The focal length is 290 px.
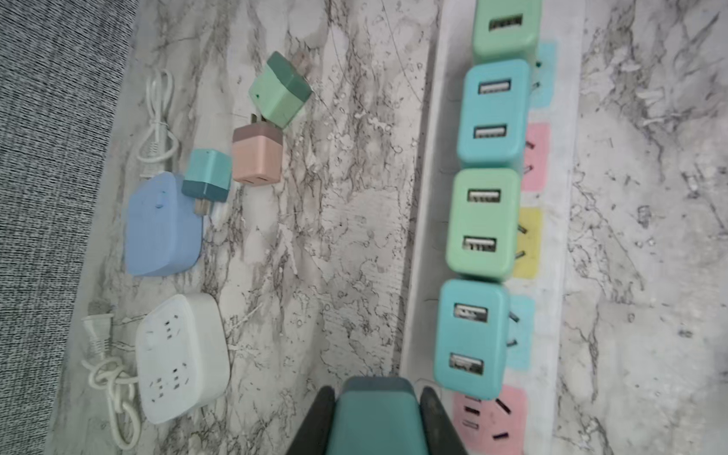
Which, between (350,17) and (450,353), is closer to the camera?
(450,353)

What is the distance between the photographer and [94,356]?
1.296ft

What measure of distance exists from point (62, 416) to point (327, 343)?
470mm

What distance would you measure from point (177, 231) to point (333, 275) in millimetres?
178

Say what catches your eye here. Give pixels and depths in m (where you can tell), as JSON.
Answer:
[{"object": "dark teal plug", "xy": [374, 444]}, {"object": "strip", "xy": [434, 198]}, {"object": "pink socket", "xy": [492, 425], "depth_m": 0.139}]

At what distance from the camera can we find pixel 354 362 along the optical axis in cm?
21.3

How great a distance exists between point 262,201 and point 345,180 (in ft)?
0.309

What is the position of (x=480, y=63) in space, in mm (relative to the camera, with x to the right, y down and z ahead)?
(50, -66, 124)

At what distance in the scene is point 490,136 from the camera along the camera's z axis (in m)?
0.117

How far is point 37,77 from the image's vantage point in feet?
1.407

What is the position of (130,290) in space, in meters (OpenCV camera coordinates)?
(-0.296, 0.076, 0.375)

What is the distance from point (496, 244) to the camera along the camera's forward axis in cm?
10.9

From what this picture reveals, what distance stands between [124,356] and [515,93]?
1.562 ft

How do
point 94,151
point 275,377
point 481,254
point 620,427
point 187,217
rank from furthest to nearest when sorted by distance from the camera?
point 94,151 → point 187,217 → point 275,377 → point 620,427 → point 481,254

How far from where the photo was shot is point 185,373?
25.5 centimetres

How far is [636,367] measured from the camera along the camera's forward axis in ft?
0.452

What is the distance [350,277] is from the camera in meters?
0.224

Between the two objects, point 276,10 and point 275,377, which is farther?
point 276,10
